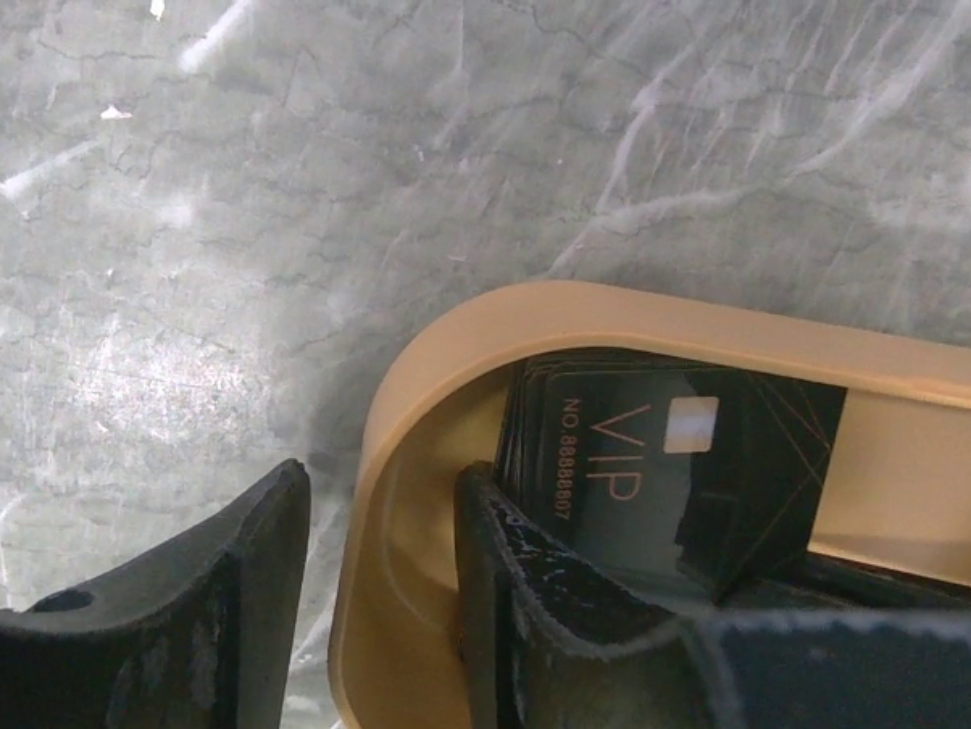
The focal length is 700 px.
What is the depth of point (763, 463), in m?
0.128
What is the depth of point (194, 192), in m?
0.135
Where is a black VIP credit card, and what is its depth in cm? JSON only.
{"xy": [665, 450], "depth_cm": 12.6}
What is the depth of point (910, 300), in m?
0.146
